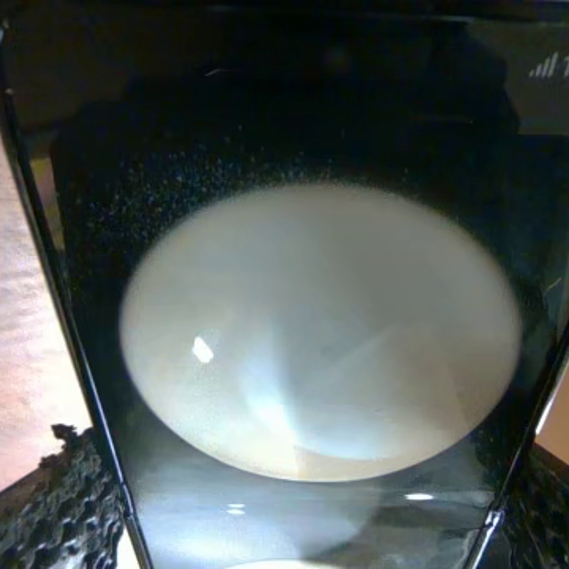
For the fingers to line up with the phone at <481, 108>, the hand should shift 1.9 centimetres to the right.
